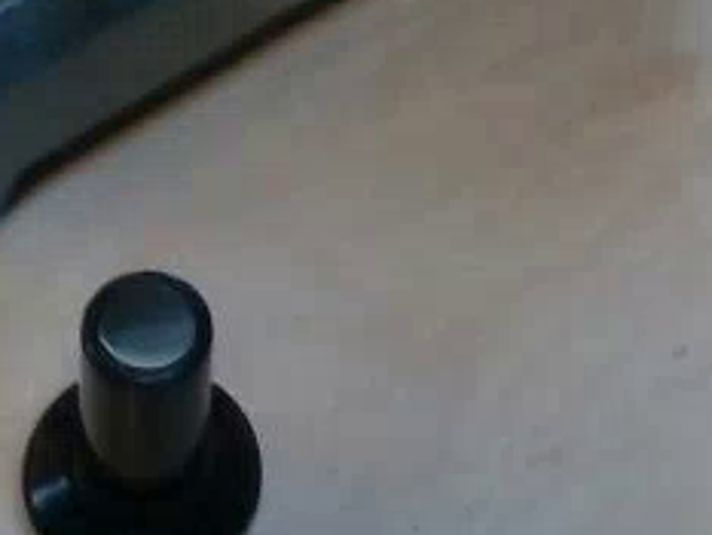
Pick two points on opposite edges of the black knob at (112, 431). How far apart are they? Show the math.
Physical size ~ 4.6 cm
Endpoints: (35, 431), (252, 431)
Size in the image = 252 - 35 = 217 px
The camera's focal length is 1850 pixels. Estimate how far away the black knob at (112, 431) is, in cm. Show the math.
Depth = focal length * physical size / size in the image = 1850 * 4.6 / 217 = 39.2 cm
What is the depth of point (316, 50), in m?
0.472
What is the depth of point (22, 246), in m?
0.427
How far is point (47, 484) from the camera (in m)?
0.382
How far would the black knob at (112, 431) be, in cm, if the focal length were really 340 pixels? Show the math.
Depth = focal length * physical size / size in the image = 340 * 4.6 / 217 = 7.2 cm
